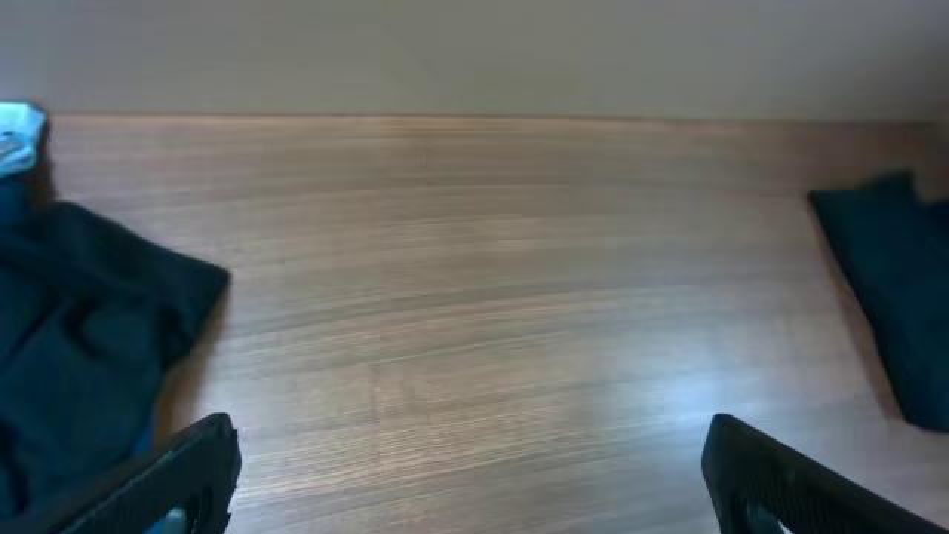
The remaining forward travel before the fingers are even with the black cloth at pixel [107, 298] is 25 cm.
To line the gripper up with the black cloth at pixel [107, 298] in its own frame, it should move 28 cm left and 11 cm down.
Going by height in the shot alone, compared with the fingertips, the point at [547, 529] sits lower.
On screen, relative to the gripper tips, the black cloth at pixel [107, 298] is higher.
